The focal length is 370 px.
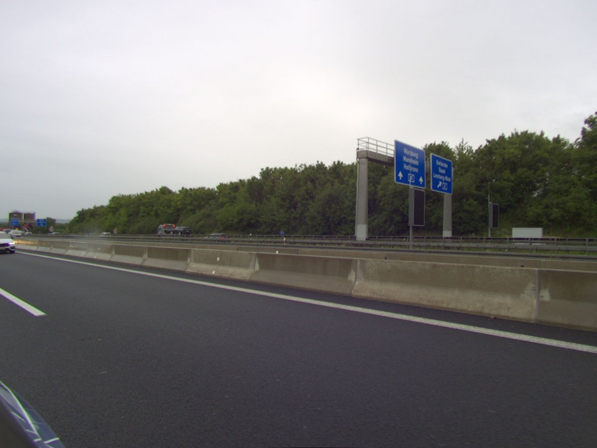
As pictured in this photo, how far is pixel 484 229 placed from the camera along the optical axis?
41.4 m

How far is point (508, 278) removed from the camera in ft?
19.6

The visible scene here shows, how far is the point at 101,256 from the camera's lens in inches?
737

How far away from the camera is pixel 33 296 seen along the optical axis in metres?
8.78

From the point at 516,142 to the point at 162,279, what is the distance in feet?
143

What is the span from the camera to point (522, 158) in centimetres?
4187

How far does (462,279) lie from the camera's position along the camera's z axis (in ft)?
21.2

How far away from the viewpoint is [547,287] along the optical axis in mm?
5538

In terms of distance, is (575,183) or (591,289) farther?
(575,183)

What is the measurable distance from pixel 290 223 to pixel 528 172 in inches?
1401

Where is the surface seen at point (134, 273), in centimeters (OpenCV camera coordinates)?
(-573, 170, 1336)

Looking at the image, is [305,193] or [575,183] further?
[305,193]

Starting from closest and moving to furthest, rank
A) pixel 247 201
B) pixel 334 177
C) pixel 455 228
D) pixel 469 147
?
pixel 455 228
pixel 469 147
pixel 334 177
pixel 247 201

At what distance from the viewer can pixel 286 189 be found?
67.4 metres

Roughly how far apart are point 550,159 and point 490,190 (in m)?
6.65

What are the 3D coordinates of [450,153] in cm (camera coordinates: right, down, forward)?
(1933, -867, 4621)

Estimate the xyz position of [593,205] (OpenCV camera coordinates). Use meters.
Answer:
(28.87, -1.75, 35.09)

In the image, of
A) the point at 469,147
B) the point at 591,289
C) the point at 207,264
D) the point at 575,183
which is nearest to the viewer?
the point at 591,289

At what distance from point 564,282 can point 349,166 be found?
6020 cm

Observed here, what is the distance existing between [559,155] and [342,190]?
26.5m

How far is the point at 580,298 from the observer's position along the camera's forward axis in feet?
17.0

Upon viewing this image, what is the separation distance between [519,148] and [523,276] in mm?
43048

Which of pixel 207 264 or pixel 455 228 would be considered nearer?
pixel 207 264
